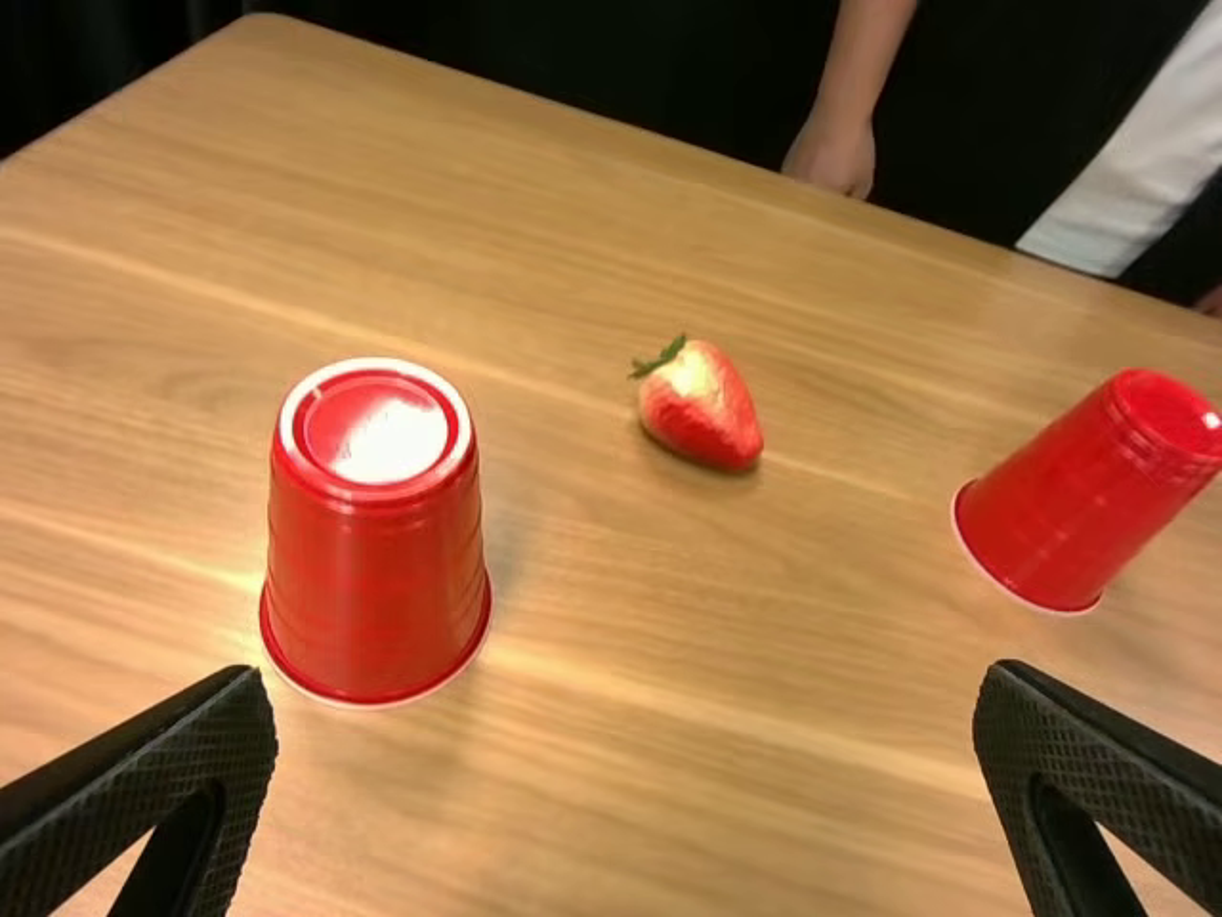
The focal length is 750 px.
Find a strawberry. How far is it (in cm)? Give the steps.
Location: (701, 405)
Edge pixels: (662, 354), (735, 475)
Size in pixels = sqrt((735 - 662)**2 + (475 - 354)**2) = 141 px
Actual size ~ 7.8 cm
Distance = focal length * actual size / size in pixels = 750 * 7.8 / 141 = 41.5 cm
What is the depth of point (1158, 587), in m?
0.440
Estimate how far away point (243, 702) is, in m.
0.076
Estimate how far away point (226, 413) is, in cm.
36.3
